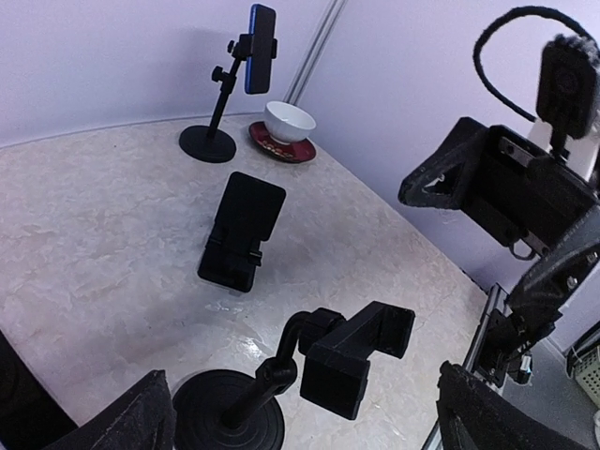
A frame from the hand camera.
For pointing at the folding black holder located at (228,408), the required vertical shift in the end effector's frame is down.
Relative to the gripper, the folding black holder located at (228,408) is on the left.
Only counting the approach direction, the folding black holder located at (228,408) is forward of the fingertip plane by 3.9 inches.
